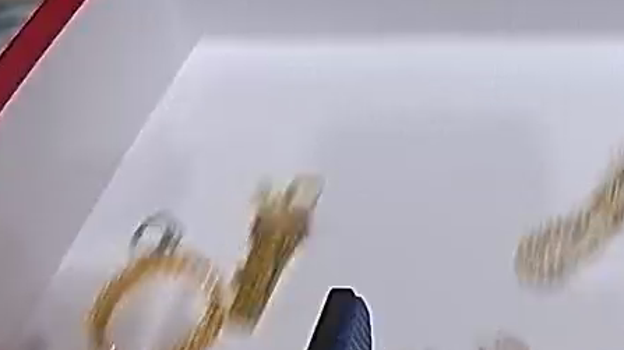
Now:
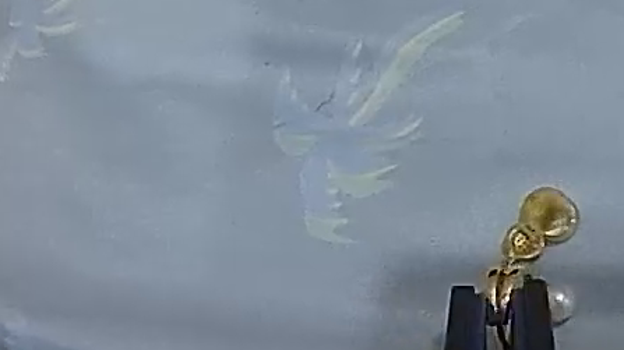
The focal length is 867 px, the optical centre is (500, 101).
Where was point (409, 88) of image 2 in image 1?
out of view
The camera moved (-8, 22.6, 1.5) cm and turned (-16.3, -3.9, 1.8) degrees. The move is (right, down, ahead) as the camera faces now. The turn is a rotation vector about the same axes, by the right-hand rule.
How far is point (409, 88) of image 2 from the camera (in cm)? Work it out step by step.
Same point in image 1: out of view, so can't triangulate
Estimated depth ≈ 16.7 cm
